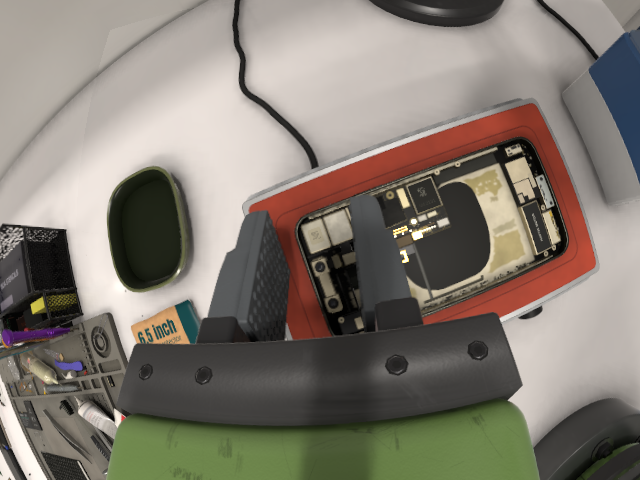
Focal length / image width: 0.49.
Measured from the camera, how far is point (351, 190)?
0.163m

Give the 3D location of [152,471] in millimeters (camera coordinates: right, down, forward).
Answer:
(-35, 49, 46)

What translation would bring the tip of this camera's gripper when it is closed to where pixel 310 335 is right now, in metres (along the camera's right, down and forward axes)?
(-0.004, 0.053, 0.032)

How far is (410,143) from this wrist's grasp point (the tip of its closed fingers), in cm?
7.7

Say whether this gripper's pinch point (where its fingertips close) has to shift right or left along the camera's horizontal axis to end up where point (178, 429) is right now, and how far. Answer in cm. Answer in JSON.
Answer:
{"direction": "left", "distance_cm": 2.9}

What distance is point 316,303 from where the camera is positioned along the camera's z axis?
164 millimetres

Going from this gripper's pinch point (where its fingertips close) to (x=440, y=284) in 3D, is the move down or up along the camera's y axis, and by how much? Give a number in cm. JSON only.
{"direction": "down", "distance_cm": 2.4}

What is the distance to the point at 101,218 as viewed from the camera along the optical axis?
28.8 cm

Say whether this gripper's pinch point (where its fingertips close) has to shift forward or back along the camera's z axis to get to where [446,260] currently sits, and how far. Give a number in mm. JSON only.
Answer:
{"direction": "forward", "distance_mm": 20}

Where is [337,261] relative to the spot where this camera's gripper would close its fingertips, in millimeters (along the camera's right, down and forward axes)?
(10, 11, 24)

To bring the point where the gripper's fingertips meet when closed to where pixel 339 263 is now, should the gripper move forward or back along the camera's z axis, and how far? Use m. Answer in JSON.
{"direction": "forward", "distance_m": 0.023}

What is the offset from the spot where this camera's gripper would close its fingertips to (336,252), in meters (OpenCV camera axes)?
(0.010, 0.007, 0.031)

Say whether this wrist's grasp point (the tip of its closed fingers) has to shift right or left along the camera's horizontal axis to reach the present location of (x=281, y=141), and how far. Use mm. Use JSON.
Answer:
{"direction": "left", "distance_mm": 31}

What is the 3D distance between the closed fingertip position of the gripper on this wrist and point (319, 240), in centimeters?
2.8

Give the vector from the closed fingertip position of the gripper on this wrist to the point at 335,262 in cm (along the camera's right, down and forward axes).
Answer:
(0.9, 1.2, 2.4)

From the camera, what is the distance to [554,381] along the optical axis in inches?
7.91

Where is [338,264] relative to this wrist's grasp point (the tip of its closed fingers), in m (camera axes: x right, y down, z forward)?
(0.011, 0.013, 0.023)
